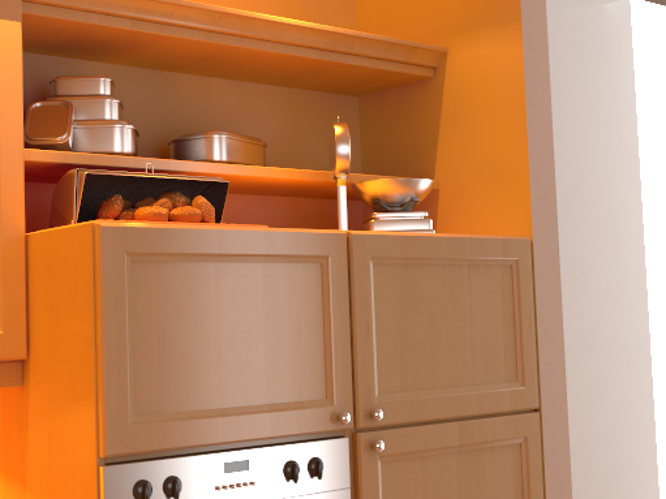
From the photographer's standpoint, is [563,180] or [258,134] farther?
[563,180]

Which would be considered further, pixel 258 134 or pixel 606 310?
pixel 606 310

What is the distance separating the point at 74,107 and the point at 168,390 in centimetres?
73

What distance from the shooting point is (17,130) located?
87.8 inches

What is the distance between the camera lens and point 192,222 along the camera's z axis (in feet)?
7.53

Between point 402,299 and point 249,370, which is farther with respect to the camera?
point 402,299

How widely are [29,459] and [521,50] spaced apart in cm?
152

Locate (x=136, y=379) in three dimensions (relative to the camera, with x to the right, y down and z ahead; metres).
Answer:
(-0.35, 0.23, 2.07)

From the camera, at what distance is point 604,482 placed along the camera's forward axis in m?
3.92

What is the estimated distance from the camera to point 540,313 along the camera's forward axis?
2821 mm

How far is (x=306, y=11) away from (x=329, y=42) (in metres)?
0.43

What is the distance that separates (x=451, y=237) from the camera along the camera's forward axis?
2632mm

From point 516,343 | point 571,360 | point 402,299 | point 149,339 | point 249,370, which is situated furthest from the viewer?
point 571,360

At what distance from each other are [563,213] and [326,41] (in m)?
1.39

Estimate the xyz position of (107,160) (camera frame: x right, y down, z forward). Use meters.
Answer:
(-0.47, -0.19, 2.40)

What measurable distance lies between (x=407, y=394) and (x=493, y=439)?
11.4 inches

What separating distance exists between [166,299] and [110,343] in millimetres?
148

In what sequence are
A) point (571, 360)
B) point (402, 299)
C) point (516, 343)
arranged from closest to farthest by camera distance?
point (402, 299)
point (516, 343)
point (571, 360)

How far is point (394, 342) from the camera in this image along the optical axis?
2505mm

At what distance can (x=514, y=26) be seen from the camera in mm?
2874

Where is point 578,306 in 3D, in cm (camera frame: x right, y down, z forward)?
(82, 19, 390)

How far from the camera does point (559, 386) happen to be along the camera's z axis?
2850 millimetres

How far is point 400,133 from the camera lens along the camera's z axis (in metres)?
3.17
